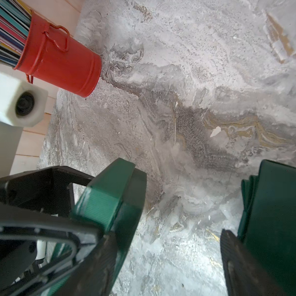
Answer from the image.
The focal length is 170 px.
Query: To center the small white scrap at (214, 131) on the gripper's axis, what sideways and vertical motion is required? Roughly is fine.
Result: Slide 4 centimetres to the right and 2 centimetres up.
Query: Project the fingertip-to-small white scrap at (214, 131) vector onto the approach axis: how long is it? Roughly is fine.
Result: The small white scrap at (214, 131): 10 centimetres.
